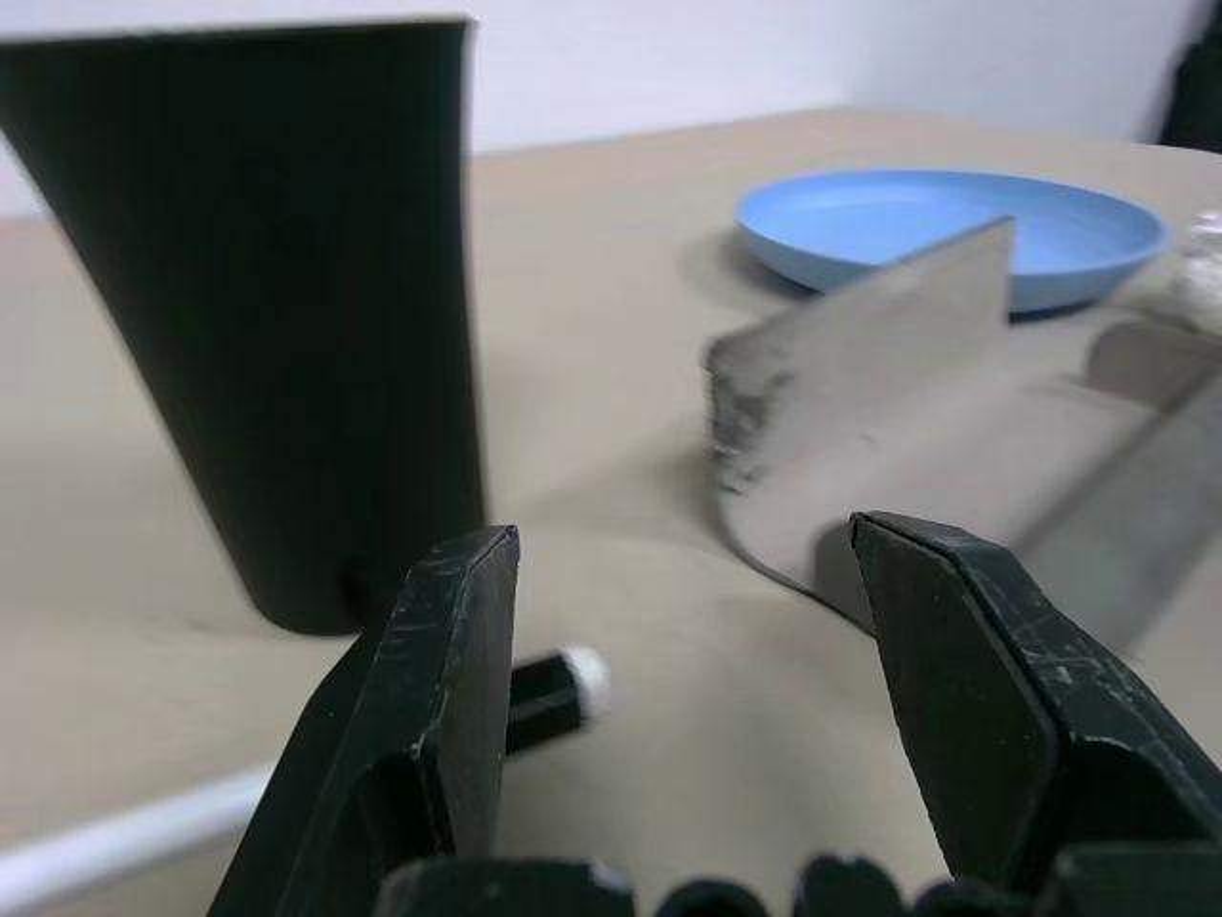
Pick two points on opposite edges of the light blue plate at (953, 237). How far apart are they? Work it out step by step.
Real size ≈ 16.8 cm
Edge pixels: (737, 211), (1147, 261)
Apparent size = √((1147 - 737)² + (261 - 211)²) = 413 px
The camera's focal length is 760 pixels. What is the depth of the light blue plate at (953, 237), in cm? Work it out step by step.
Distance = focal length · real size / apparent size = 760 · 16.8 / 413 = 30.9 cm
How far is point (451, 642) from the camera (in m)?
0.07
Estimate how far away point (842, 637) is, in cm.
15.8
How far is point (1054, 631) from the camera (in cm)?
6.8
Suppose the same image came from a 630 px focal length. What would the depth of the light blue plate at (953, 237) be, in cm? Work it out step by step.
Distance = focal length · real size / apparent size = 630 · 16.8 / 413 = 25.6 cm
